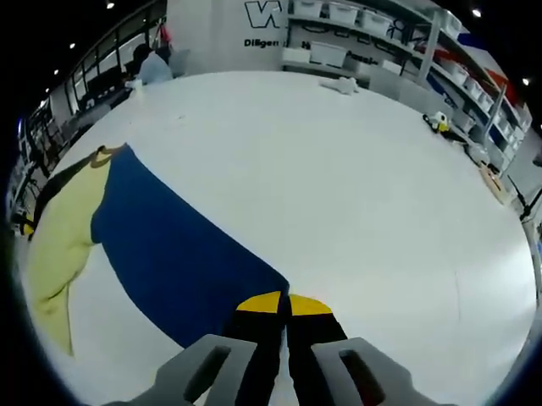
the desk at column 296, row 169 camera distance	22.0 cm
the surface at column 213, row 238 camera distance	14.7 cm
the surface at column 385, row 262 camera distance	15.3 cm
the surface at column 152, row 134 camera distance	27.1 cm
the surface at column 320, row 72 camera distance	163.2 cm
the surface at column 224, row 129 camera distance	27.2 cm
